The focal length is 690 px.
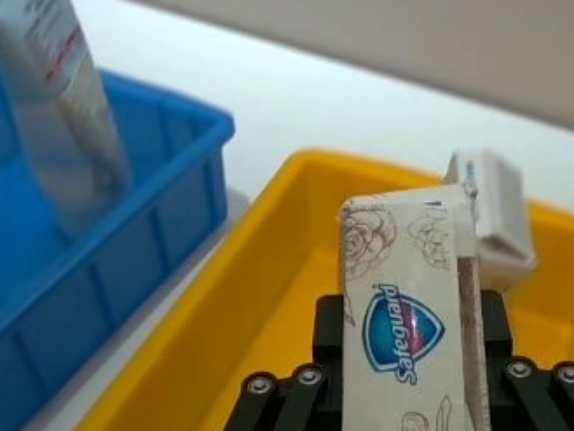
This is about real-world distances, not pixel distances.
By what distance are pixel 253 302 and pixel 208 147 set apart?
89 millimetres

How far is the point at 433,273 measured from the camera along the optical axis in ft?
0.427

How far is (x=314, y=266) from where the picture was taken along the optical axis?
400 mm

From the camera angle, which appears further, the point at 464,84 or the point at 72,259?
the point at 464,84

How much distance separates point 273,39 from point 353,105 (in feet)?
0.394

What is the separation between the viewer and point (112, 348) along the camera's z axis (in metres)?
0.370

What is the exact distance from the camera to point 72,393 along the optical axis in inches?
13.83

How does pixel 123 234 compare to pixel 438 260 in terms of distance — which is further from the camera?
pixel 123 234

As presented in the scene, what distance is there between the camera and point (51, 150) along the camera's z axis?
36.9 cm

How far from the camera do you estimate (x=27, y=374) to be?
325 millimetres

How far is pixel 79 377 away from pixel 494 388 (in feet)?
0.854

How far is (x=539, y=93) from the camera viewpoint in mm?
495

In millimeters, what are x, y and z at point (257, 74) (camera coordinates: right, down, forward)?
(-22, -113, 558)

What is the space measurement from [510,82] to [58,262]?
347 mm

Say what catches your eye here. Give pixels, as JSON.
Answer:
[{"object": "beige marbled pack", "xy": [402, 330]}]

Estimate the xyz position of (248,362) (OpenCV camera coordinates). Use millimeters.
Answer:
(-19, 75, 355)

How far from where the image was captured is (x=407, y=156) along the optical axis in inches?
18.67

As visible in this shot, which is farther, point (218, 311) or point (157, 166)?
point (157, 166)
